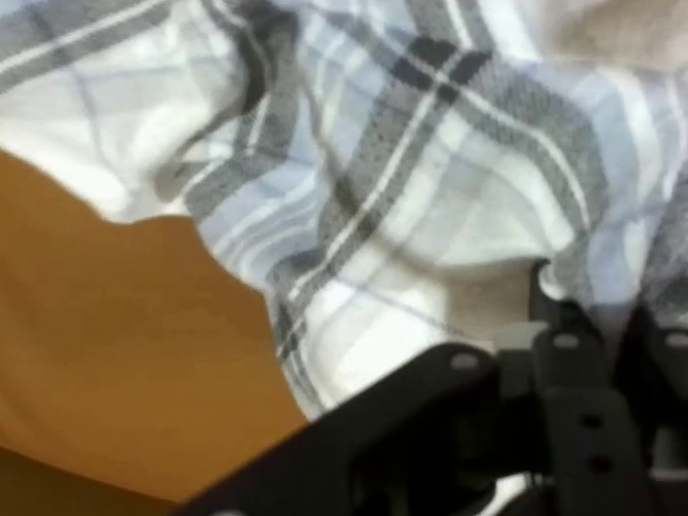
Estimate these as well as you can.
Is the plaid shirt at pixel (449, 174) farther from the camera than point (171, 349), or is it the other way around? Point (171, 349) sits farther back.
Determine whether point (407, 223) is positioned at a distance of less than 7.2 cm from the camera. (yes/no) no
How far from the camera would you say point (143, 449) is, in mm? Somewhere near 419 mm.
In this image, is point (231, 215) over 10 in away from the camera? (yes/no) no
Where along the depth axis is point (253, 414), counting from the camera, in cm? Maybe 37.3 cm.
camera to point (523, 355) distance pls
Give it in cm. Close to 12.7 cm.
